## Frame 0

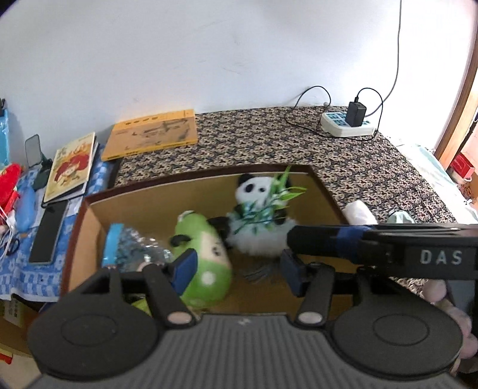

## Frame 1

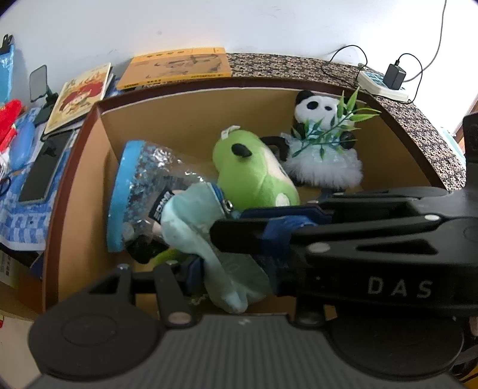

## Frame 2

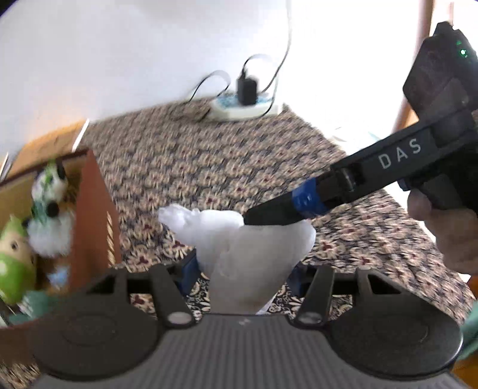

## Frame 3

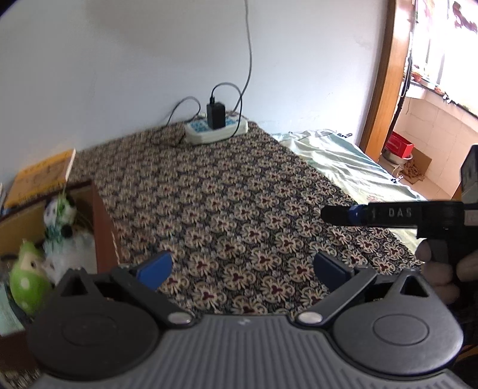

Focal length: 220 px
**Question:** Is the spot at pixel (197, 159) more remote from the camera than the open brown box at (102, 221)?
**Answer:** Yes

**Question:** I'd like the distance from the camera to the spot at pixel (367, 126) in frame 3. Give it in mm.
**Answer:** Roughly 1281 mm

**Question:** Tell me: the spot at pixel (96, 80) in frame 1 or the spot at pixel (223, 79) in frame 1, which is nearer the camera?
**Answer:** The spot at pixel (223, 79) in frame 1

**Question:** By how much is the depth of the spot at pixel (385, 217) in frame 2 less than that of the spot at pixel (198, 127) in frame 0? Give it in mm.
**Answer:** 280 mm

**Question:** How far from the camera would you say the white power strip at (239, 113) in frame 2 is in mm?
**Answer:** Roughly 490 mm

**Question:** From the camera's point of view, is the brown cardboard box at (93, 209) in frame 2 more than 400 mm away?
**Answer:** No

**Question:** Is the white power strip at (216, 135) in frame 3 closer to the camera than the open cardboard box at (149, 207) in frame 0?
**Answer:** No

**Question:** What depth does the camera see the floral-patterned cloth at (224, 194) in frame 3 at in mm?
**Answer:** Roughly 421 mm

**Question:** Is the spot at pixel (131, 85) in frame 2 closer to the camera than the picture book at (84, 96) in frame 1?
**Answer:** No

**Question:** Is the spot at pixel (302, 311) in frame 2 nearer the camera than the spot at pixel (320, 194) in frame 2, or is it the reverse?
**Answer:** The spot at pixel (302, 311) in frame 2

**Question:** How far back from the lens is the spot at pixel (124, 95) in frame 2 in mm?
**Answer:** Roughly 527 mm

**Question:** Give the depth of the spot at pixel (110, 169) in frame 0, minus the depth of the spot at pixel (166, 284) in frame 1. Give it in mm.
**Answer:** 403 mm

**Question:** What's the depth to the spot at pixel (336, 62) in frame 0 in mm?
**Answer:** Roughly 606 mm

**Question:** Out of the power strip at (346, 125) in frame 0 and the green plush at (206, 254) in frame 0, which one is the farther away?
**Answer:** The power strip

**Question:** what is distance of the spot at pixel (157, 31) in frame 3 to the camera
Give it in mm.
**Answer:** Roughly 480 mm

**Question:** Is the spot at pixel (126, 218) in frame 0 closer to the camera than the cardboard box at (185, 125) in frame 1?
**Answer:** No

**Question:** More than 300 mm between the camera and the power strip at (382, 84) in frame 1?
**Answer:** Yes

